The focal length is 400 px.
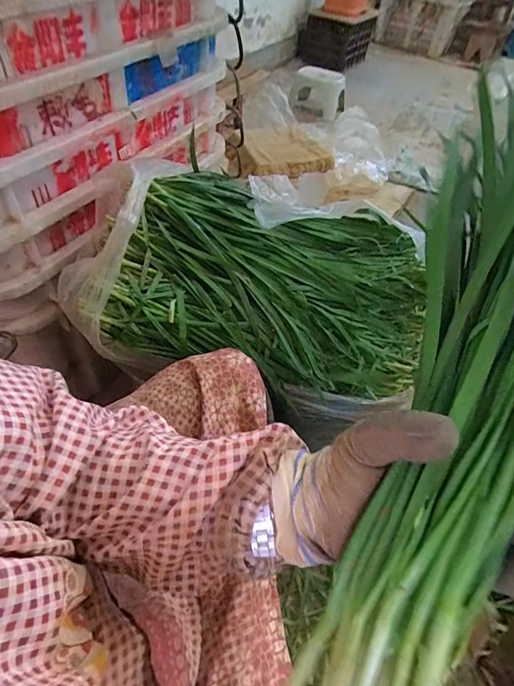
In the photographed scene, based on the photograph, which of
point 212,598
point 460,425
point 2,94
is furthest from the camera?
point 2,94

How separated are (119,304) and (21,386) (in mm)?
273

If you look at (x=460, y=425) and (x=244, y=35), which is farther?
(x=244, y=35)

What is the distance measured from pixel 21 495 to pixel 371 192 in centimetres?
156.7

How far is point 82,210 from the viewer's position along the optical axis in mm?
618

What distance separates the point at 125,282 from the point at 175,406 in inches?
7.30

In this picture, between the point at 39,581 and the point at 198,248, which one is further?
the point at 198,248

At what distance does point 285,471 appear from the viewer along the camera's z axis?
249 millimetres

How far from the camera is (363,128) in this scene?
168.3 cm

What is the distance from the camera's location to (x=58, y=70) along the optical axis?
0.498m

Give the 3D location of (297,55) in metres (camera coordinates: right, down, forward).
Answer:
(0.247, -1.741, 2.419)

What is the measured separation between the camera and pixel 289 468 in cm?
25.0

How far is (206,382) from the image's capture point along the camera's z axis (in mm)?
468

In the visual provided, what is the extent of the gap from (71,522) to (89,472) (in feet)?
0.109

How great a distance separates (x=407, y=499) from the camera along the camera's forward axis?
0.642 ft

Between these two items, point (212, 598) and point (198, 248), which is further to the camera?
point (198, 248)

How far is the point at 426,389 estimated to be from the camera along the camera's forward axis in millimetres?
214

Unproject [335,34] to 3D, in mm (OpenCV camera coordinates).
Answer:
(456, -1780, 2300)

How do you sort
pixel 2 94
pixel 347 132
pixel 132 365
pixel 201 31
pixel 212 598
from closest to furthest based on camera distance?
pixel 212 598, pixel 2 94, pixel 132 365, pixel 201 31, pixel 347 132

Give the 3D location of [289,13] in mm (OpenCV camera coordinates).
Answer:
(180, -1849, 2237)

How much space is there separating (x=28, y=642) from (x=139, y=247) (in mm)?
446

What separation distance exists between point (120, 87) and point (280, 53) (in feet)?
7.149

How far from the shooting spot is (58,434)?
25.1 centimetres
